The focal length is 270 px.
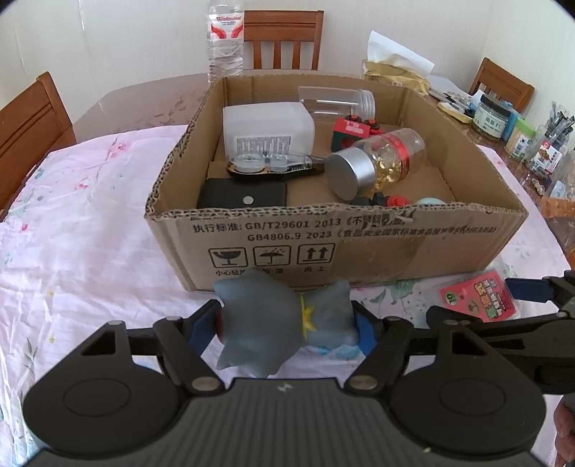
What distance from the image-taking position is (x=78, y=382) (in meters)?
0.047

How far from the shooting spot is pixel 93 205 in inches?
8.78

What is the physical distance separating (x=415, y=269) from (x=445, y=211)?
5.7 cm

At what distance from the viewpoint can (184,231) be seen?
0.124m

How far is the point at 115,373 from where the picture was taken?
0.055 metres

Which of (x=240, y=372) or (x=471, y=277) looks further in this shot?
(x=471, y=277)

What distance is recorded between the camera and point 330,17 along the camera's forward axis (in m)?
0.853

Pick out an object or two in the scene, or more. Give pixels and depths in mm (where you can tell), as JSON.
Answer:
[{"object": "cardboard box", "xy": [359, 252], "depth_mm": 147}, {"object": "correction-tape dispenser", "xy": [273, 165], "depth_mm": 213}, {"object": "water bottle", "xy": [225, 36]}, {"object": "empty clear jar", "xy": [334, 101]}, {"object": "wooden chair", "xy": [284, 36], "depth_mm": 877}, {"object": "black pouch", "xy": [244, 198], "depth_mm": 200}]

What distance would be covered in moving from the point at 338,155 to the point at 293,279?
9.6cm

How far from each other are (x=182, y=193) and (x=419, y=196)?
0.203 metres

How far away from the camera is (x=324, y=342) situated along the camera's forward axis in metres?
0.127

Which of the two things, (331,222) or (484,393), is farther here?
(331,222)

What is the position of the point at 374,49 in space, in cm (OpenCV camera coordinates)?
(16.7, -35.6, 38.1)

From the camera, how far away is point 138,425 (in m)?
0.040

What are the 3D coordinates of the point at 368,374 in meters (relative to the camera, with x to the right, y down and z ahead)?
(0.022, 0.036, 0.063)

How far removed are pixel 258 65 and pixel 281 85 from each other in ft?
2.959

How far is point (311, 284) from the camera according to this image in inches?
6.78

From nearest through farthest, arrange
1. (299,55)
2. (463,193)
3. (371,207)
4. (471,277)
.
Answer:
(371,207)
(471,277)
(463,193)
(299,55)
